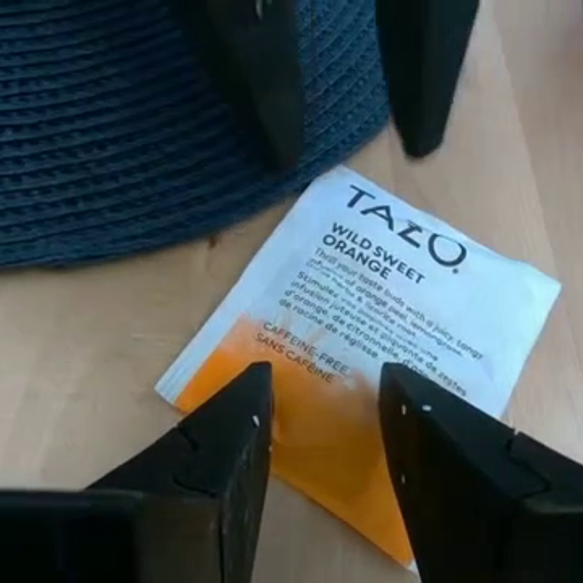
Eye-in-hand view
How far ahead, along the approach direction, is the white-and-orange Tazo tea bag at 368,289 from the gripper fingers in mm? Just the number. -> 27
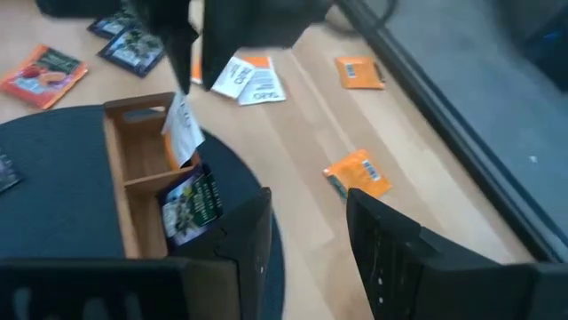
How far ahead, along the approach direction, is the orange sachet at 353,172 from the gripper fingers in mm? Just the number. -> 254
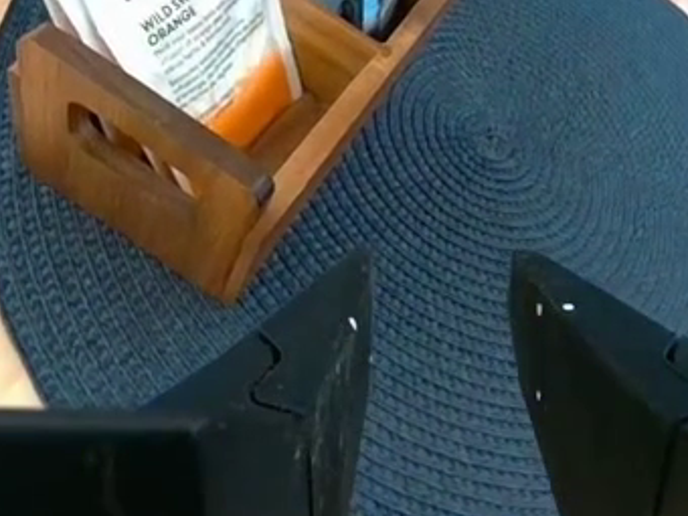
How far ahead, along the approach direction, is the wooden tray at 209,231 from the gripper fingers in mm? Just the number. -> 62
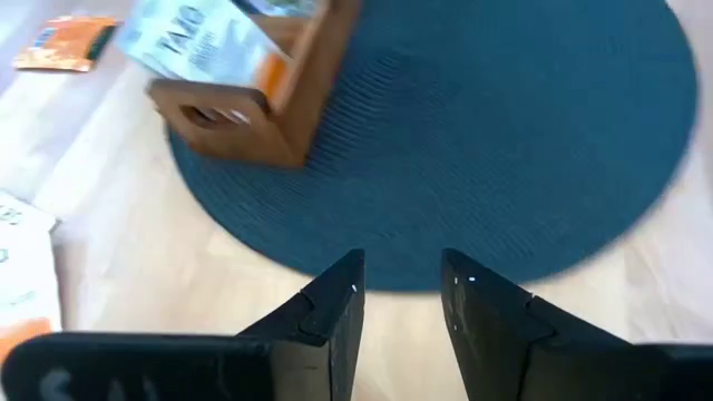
How far ahead, along the approach direction, is the wooden tray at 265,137 from the gripper fingers in mm? Just the number. -> 116
